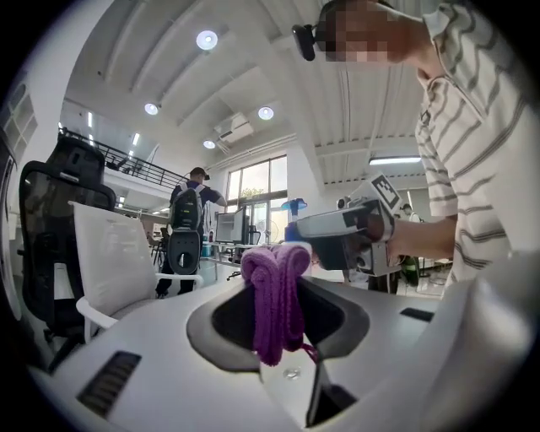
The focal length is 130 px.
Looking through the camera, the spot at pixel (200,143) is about 18 feet away.
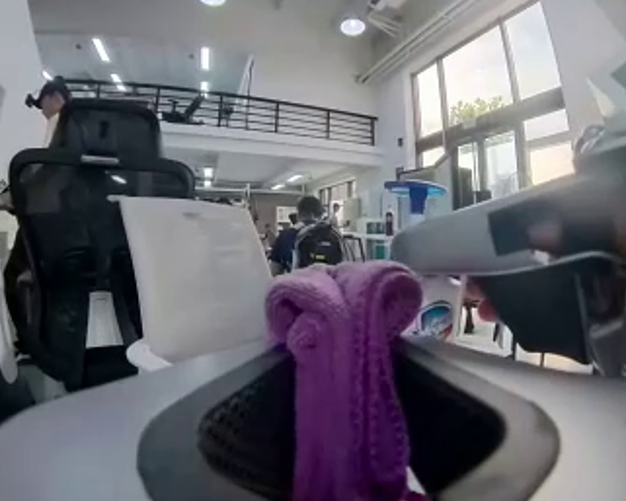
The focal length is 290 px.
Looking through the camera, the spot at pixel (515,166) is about 13 feet away.
